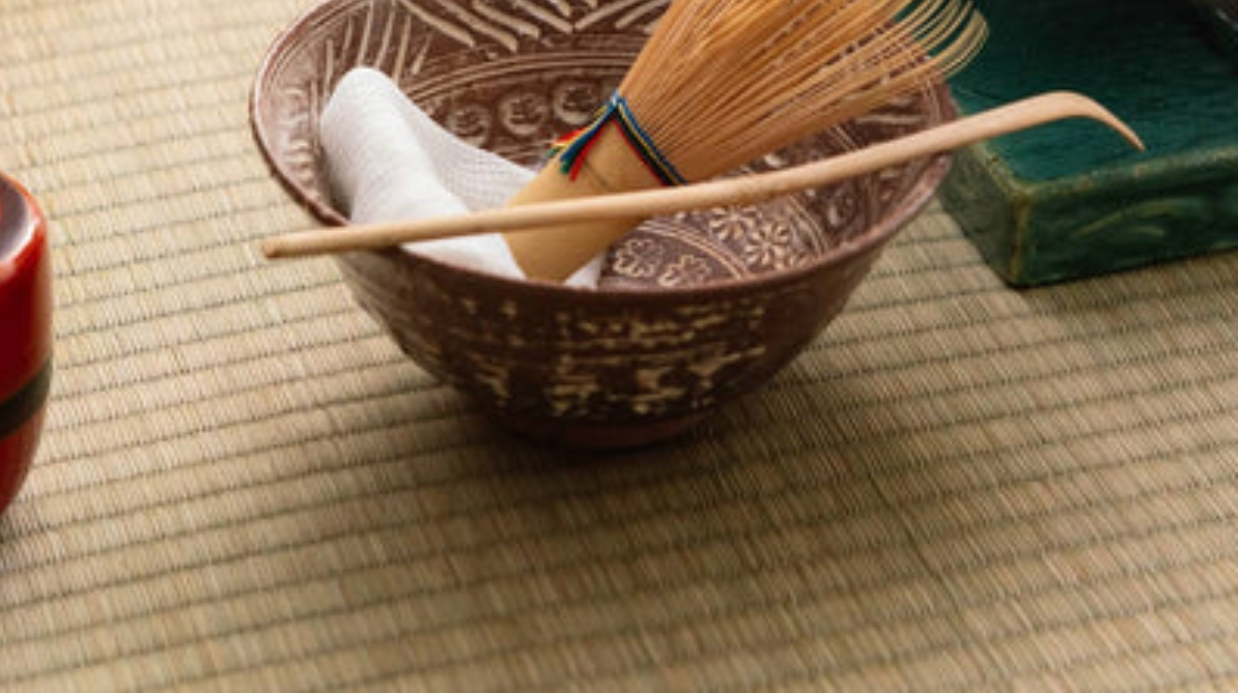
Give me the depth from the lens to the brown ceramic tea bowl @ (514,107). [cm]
79.6 cm
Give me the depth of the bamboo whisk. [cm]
72.2 cm
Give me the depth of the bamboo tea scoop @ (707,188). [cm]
69.3 cm
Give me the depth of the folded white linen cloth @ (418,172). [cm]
72.7 cm
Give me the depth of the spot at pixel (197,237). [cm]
82.4 cm
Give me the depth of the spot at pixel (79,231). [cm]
82.4 cm
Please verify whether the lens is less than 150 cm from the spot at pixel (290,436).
Yes
